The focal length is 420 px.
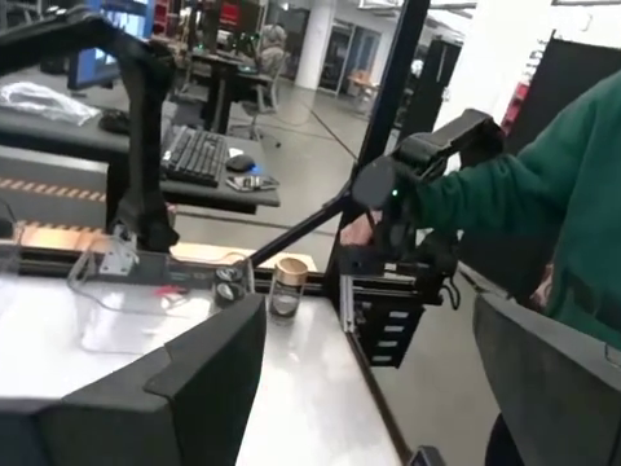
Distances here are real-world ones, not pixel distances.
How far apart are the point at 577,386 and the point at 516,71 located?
4697 millimetres

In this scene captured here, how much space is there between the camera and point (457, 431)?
182.8 centimetres

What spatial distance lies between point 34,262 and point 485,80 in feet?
13.924

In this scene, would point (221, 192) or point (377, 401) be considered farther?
point (221, 192)

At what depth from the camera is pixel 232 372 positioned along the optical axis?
8.2cm

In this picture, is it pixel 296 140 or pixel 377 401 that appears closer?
pixel 377 401

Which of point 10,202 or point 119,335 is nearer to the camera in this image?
point 119,335

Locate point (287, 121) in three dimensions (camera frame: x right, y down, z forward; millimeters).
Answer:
(-275, -1395, 5264)

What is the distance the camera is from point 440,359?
2301mm

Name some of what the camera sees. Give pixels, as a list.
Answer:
- green sweatshirt [616, 194]

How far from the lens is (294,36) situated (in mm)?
5368

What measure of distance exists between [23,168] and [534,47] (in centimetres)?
451.9

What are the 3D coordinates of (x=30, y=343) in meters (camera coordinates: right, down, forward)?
(-0.392, 0.155, 0.604)

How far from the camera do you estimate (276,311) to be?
76.6 cm

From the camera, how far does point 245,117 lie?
4.758 metres

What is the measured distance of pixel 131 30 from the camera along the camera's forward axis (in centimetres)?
130.3

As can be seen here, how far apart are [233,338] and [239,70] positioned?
3.902m

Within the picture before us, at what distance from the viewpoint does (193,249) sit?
0.941 metres
